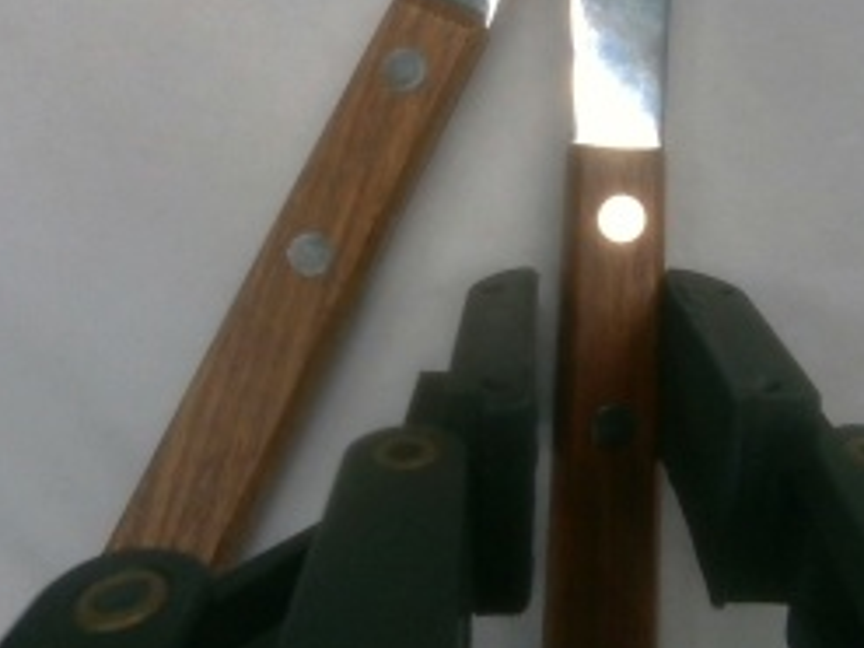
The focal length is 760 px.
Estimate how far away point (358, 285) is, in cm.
10.2
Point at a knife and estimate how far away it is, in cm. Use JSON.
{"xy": [190, 513], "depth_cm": 10.0}
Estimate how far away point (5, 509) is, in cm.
11.2
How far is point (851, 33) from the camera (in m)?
0.111
